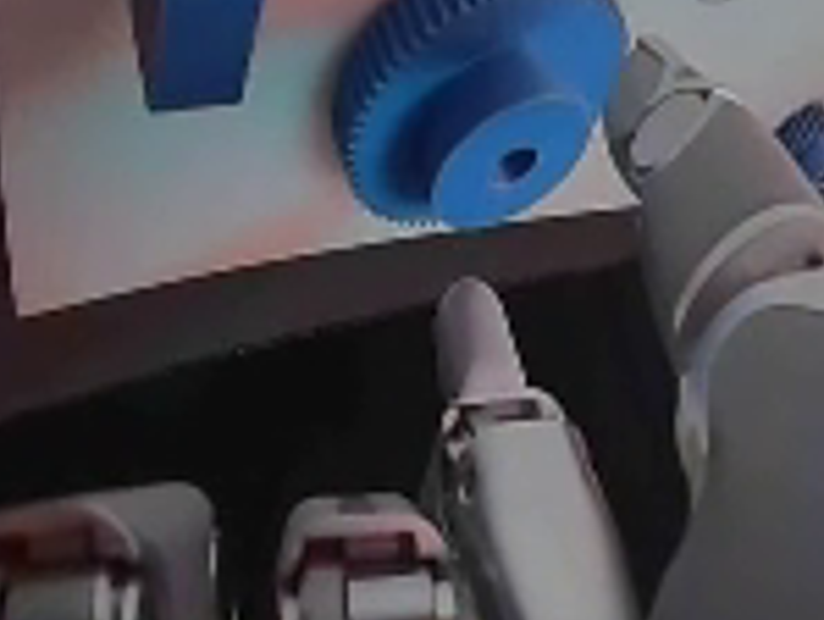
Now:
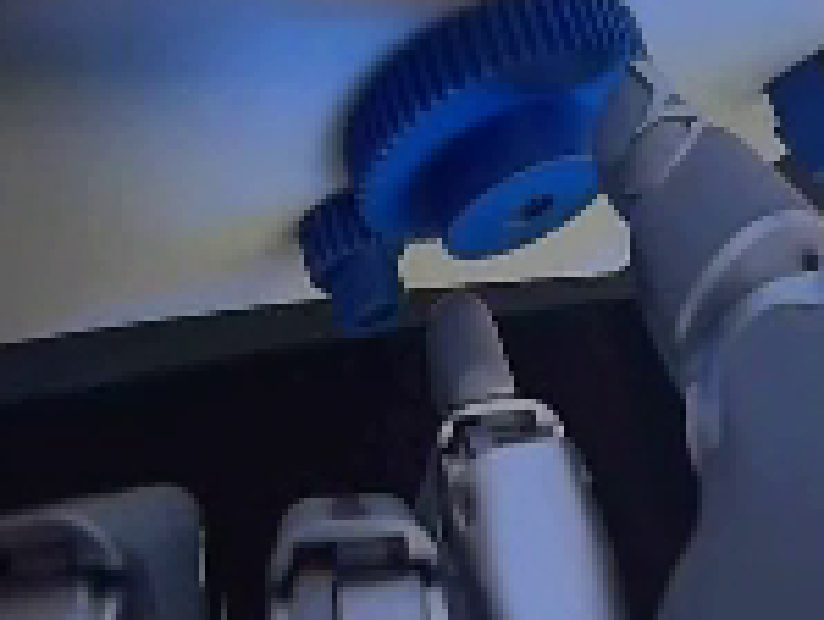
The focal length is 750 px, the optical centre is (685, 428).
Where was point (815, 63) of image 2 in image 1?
out of view
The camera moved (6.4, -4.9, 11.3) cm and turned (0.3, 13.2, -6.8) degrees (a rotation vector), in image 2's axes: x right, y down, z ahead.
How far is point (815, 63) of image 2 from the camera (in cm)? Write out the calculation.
In image 1: out of view, so can't triangulate
Estimated depth ~ 18.8 cm
